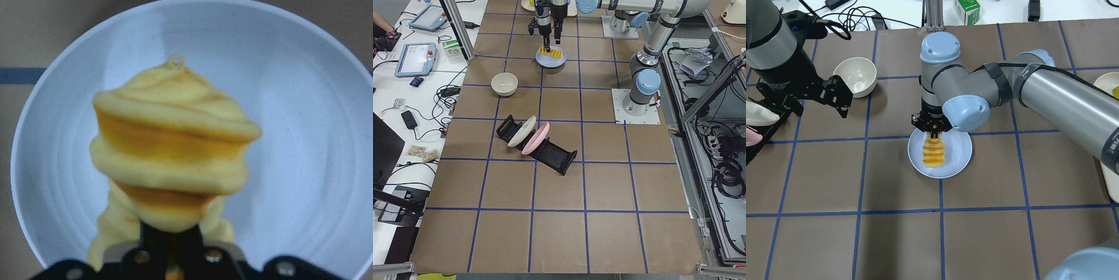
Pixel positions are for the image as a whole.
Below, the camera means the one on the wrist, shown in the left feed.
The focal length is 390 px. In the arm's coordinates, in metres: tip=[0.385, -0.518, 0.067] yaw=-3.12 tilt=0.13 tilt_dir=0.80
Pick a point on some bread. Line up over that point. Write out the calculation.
Bread: at (173, 144)
Where the gripper would land: (168, 160)
Gap right in the picture ≈ 0.003 m
Gap up in the picture ≈ 0.046 m
Picture right, in the arm's axes = (cos(yaw), sin(yaw)) = (cos(-3.12), sin(-3.12)) = (-1.000, -0.022)
Picture up, in the arm's axes = (-sin(yaw), cos(yaw)) = (0.022, -1.000)
Move = gap right × picture right + gap up × picture up = 0.003 × (-1.000, -0.022) + 0.046 × (0.022, -1.000) = (-0.002, -0.046) m
Goal = tip + move = (0.385, -0.518) + (-0.002, -0.046) = (0.383, -0.564) m
Length of the move = √((-0.002)² + (-0.046)²) = 0.046 m
Lined up before moving (within 0.02 m)? 0.046 ≥ 0.02, so no
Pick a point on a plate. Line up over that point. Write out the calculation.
Plate: at (302, 136)
Where the gripper would land: (168, 160)
Gap right in the picture ≈ 0.074 m
Gap up in the picture ≈ 0.015 m
Picture right, in the arm's axes = (cos(yaw), sin(yaw)) = (cos(-3.12), sin(-3.12)) = (-1.000, -0.022)
Picture up, in the arm's axes = (-sin(yaw), cos(yaw)) = (0.022, -1.000)
Move = gap right × picture right + gap up × picture up = 0.074 × (-1.000, -0.022) + 0.015 × (0.022, -1.000) = (-0.074, -0.017) m
Goal = tip + move = (0.385, -0.518) + (-0.074, -0.017) = (0.311, -0.535) m
Length of the move = √((-0.074)² + (-0.017)²) = 0.076 m
Lined up before moving (within 0.02 m)? 0.076 ≥ 0.02, so no
